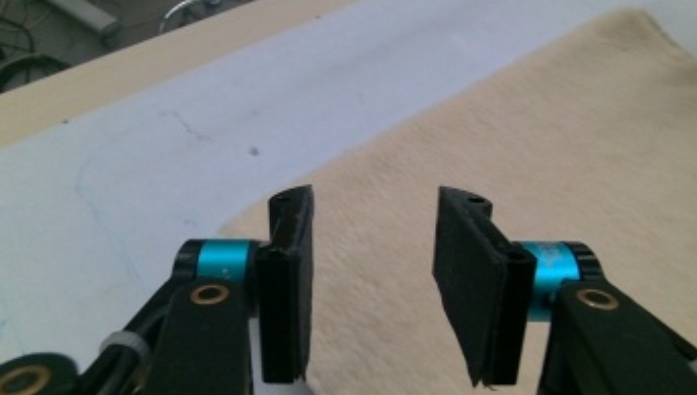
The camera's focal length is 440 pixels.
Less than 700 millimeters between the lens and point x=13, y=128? yes
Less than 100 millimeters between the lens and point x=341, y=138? no
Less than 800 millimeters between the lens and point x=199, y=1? no
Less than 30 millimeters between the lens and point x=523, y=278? no
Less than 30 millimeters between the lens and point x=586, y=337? no
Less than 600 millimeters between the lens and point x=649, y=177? yes
